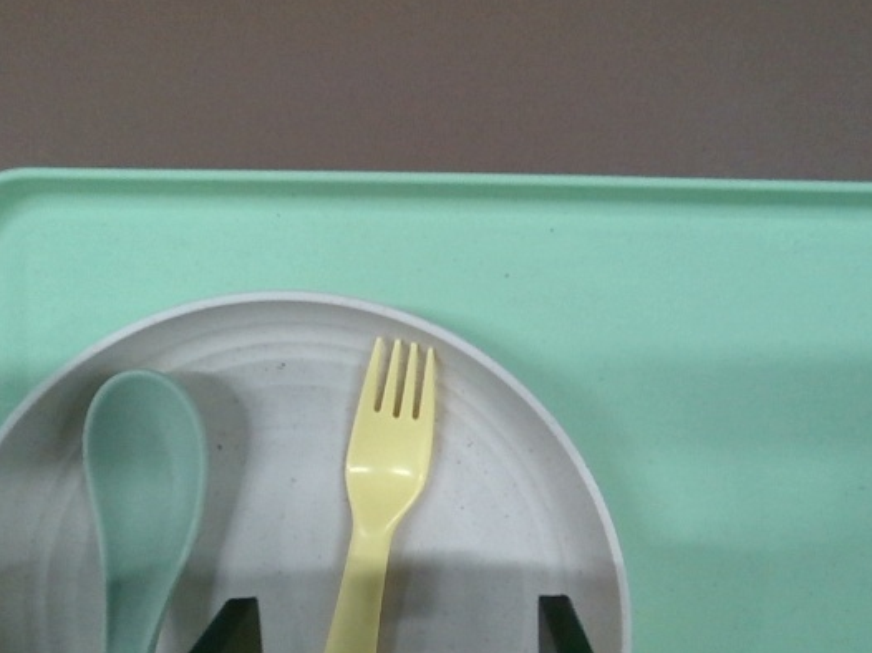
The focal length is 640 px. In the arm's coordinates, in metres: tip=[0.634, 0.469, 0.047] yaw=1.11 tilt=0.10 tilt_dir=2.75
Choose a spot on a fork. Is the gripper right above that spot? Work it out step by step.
Fork: at (392, 441)
Spot straight below the gripper: (407, 570)
Offset right in the picture ≈ -0.003 m
Offset up in the picture ≈ 0.042 m
Picture right, in the arm's axes = (cos(yaw), sin(yaw)) = (cos(1.11), sin(1.11)) = (0.445, 0.896)
Picture up, in the arm's axes = (-sin(yaw), cos(yaw)) = (-0.896, 0.445)
Move = offset right × picture right + offset up × picture up = -0.003 × (0.445, 0.896) + 0.042 × (-0.896, 0.445) = (-0.039, 0.016) m
Target = tip + move = (0.634, 0.469) + (-0.039, 0.016) = (0.595, 0.485) m
Length of the move = √((-0.039)² + 0.016²) = 0.042 m
Lined up (within 0.02 m)? 0.042 ≥ 0.02, so no
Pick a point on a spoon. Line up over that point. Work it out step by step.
Spoon: at (145, 433)
Spot straight below the gripper: (407, 570)
Offset right in the picture ≈ -0.078 m
Offset up in the picture ≈ 0.046 m
Picture right, in the arm's axes = (cos(yaw), sin(yaw)) = (cos(1.11), sin(1.11)) = (0.445, 0.896)
Picture up, in the arm's axes = (-sin(yaw), cos(yaw)) = (-0.896, 0.445)
Move = offset right × picture right + offset up × picture up = -0.078 × (0.445, 0.896) + 0.046 × (-0.896, 0.445) = (-0.076, -0.049) m
Target = tip + move = (0.634, 0.469) + (-0.076, -0.049) = (0.558, 0.420) m
Length of the move = √((-0.076)² + (-0.049)²) = 0.090 m
Lined up before moving (within 0.02 m)? 0.090 ≥ 0.02, so no
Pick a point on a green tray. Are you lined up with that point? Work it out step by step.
Green tray: at (745, 350)
Spot straight below the gripper: (407, 570)
Offset right in the picture ≈ 0.112 m
Offset up in the picture ≈ 0.069 m
Picture right, in the arm's axes = (cos(yaw), sin(yaw)) = (cos(1.11), sin(1.11)) = (0.445, 0.896)
Picture up, in the arm's axes = (-sin(yaw), cos(yaw)) = (-0.896, 0.445)
Move = offset right × picture right + offset up × picture up = 0.112 × (0.445, 0.896) + 0.069 × (-0.896, 0.445) = (-0.012, 0.131) m
Target = tip + move = (0.634, 0.469) + (-0.012, 0.131) = (0.622, 0.600) m
Length of the move = √((-0.012)² + 0.131²) = 0.132 m
Lined up (within 0.02 m)? 0.132 ≥ 0.02, so no
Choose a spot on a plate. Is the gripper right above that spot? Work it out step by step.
Plate: at (509, 526)
Spot straight below the gripper: (407, 570)
Offset right in the picture ≈ 0.034 m
Offset up in the picture ≈ 0.013 m
Picture right, in the arm's axes = (cos(yaw), sin(yaw)) = (cos(1.11), sin(1.11)) = (0.445, 0.896)
Picture up, in the arm's axes = (-sin(yaw), cos(yaw)) = (-0.896, 0.445)
Move = offset right × picture right + offset up × picture up = 0.034 × (0.445, 0.896) + 0.013 × (-0.896, 0.445) = (0.003, 0.036) m
Target = tip + move = (0.634, 0.469) + (0.003, 0.036) = (0.637, 0.505) m
Length of the move = √(0.003² + 0.036²) = 0.036 m
Lined up (within 0.02 m)? 0.036 ≥ 0.02, so no
